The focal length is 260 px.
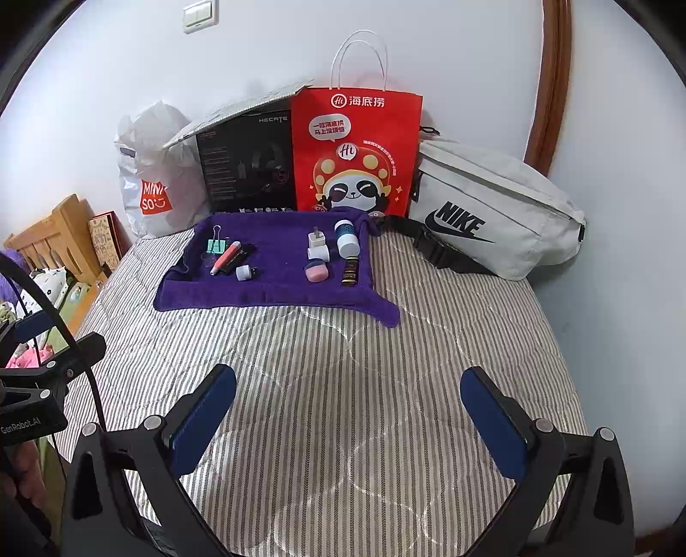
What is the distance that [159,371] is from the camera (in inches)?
11.34

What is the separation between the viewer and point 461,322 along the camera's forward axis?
14.34 inches

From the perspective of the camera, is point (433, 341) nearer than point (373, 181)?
Yes

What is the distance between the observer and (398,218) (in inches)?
19.93

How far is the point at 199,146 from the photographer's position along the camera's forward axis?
419 millimetres

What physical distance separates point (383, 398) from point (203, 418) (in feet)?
0.799

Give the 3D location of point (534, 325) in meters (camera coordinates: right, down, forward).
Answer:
(0.313, 0.059, 0.360)

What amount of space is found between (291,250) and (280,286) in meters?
0.124

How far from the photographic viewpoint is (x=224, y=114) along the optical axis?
36.1 cm

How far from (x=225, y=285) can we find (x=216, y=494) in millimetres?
281

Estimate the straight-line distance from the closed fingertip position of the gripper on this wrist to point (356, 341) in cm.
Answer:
21.3

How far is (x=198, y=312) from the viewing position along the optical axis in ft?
1.196

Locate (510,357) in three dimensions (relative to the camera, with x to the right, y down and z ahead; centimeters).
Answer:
(23.4, 9.7, 32.0)

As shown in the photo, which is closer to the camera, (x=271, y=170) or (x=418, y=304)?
(x=418, y=304)

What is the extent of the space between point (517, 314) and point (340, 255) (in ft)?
1.062

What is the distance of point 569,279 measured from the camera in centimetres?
42.6

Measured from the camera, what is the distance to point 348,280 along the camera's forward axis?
396 mm

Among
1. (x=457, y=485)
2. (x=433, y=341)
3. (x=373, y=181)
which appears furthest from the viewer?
(x=373, y=181)

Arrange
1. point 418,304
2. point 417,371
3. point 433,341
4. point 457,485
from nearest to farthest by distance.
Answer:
point 457,485 → point 417,371 → point 433,341 → point 418,304

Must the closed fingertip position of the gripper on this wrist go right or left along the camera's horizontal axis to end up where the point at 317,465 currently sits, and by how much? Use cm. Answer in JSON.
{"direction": "left", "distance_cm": 3.3}

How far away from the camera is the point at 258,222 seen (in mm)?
496

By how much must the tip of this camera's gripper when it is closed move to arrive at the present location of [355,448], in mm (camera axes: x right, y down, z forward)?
(6, 132, 116)

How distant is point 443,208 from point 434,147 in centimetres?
11.7

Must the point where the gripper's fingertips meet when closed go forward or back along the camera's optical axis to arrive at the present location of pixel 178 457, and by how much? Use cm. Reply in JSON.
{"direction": "back", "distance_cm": 7.5}

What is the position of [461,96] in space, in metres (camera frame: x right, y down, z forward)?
(0.245, -0.419, 0.413)

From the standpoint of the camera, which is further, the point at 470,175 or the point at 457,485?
the point at 470,175

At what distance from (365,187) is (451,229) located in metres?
0.181
